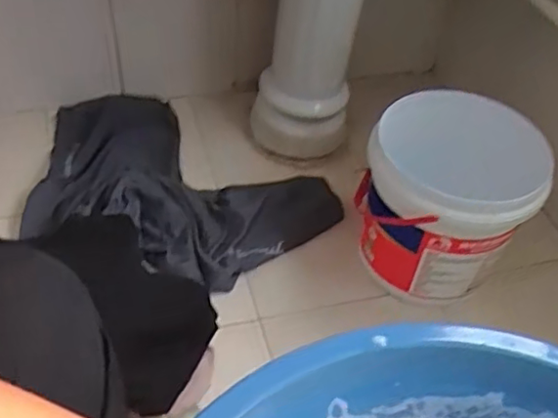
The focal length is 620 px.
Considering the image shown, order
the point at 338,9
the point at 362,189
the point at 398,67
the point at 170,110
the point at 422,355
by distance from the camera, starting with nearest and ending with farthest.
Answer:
the point at 422,355, the point at 362,189, the point at 338,9, the point at 170,110, the point at 398,67

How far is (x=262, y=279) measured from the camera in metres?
1.03

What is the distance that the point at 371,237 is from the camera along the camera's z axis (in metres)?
1.01

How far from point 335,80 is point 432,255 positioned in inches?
19.27

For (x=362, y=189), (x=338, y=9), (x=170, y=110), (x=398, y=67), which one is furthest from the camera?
(x=398, y=67)

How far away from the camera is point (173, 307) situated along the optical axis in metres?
0.79

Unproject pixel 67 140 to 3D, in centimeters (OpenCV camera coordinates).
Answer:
(-43.9, -14.3, 127.4)

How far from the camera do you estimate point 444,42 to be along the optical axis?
1.48 meters

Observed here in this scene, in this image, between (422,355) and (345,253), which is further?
(345,253)

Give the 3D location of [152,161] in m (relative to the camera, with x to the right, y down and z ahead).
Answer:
(-0.260, -0.098, 1.266)

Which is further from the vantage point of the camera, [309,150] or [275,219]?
[309,150]

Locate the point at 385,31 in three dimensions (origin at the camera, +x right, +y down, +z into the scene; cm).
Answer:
(24.4, -40.7, 141.5)

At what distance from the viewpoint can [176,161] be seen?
1.24m

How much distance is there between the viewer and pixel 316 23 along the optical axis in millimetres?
1182

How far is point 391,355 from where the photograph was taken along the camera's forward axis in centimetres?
48.0

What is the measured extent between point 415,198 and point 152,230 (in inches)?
18.39

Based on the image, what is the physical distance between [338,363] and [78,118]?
0.99 m

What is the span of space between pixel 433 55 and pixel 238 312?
0.88m

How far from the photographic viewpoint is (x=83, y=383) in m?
0.41

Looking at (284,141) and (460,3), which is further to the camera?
(460,3)

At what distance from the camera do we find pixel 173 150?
1.25 m

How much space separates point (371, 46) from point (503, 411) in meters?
1.10

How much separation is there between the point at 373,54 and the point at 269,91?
0.34 meters
